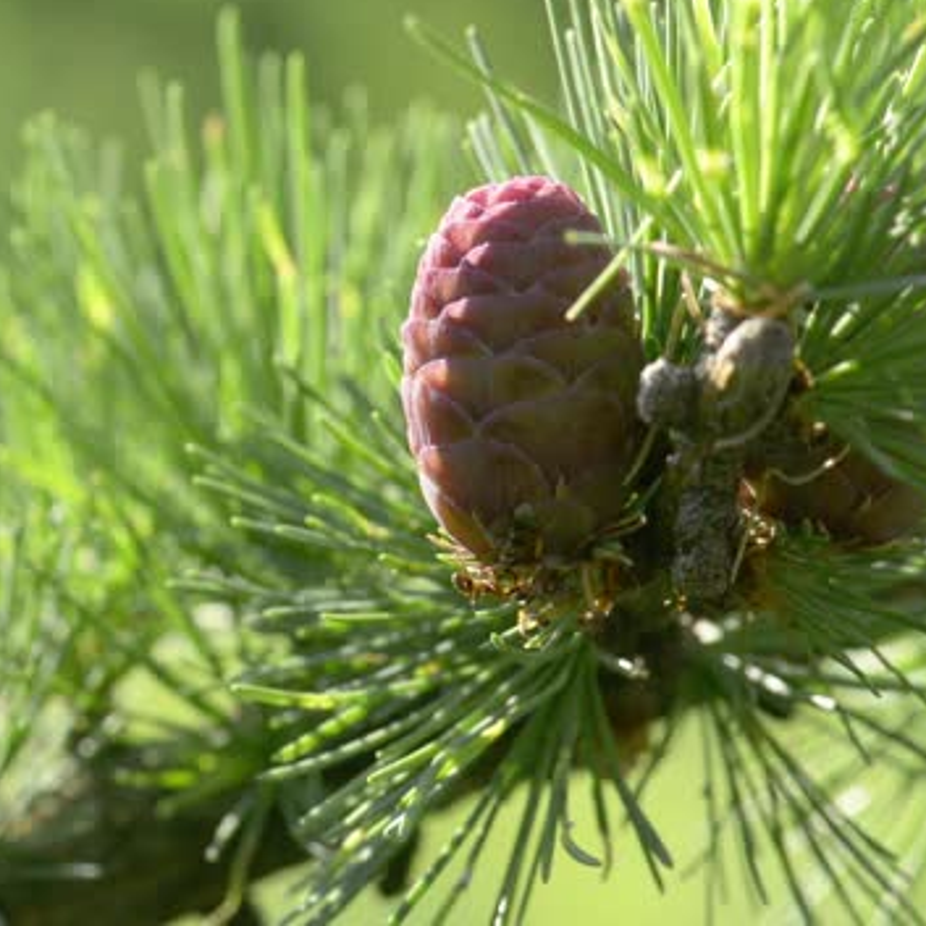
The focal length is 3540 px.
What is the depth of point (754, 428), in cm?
27.6
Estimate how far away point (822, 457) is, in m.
0.29
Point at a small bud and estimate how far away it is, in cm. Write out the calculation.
Location: (748, 379)
Endpoints: (717, 439), (777, 321)
Apparent span = sqrt((777 - 717)^2 + (439 - 321)^2) = 132 px
Actual span: about 1.0 cm
Distance = focal length * actual span / apparent span = 3540 * 1.0 / 132 = 26.8 cm
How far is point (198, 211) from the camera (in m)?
0.37
